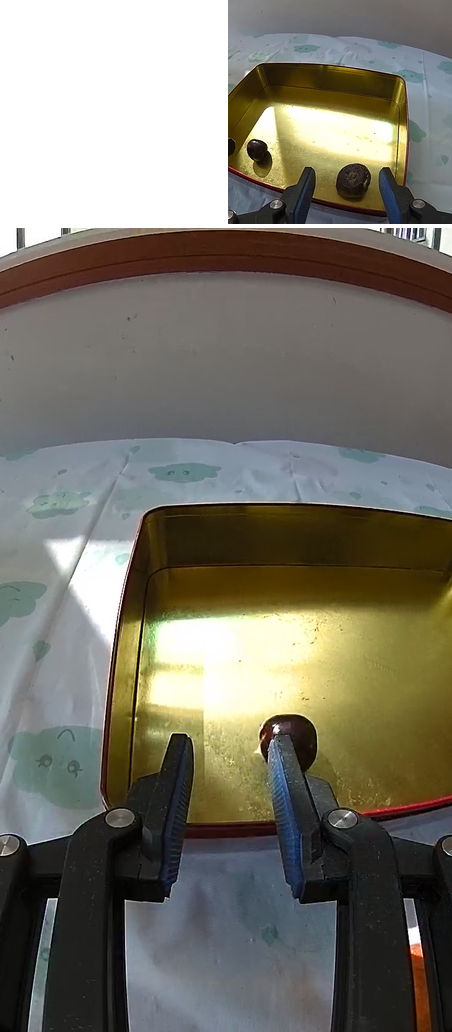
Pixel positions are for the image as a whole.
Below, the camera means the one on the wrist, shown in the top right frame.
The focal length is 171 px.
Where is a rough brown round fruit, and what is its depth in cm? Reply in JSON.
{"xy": [353, 180], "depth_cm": 15.7}
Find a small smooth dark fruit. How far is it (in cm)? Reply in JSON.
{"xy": [257, 148], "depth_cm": 17.9}
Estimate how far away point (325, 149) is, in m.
0.21
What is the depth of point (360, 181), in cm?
15.4
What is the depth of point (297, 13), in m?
0.50
